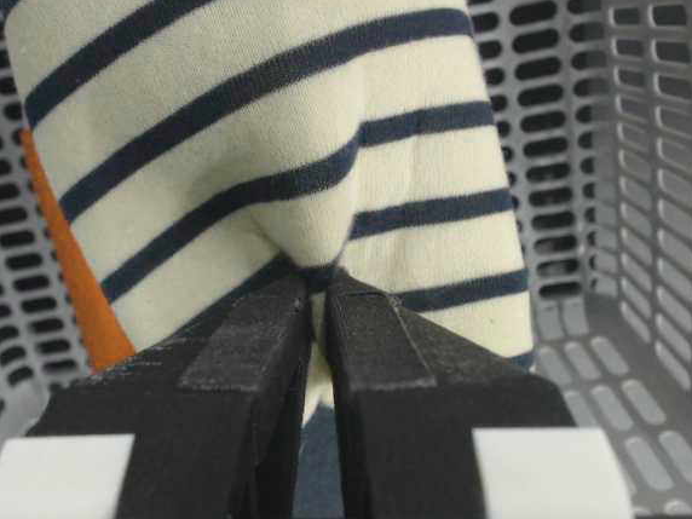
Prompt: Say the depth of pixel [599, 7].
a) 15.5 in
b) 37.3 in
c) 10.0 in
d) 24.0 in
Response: a

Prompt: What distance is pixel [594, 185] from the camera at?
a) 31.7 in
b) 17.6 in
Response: b

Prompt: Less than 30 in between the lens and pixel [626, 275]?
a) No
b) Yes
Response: b

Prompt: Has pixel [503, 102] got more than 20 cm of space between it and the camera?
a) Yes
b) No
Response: a

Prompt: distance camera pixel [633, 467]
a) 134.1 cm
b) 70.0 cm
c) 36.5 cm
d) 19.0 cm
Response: c

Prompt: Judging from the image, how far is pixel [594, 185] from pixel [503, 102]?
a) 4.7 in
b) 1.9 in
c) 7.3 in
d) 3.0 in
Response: d

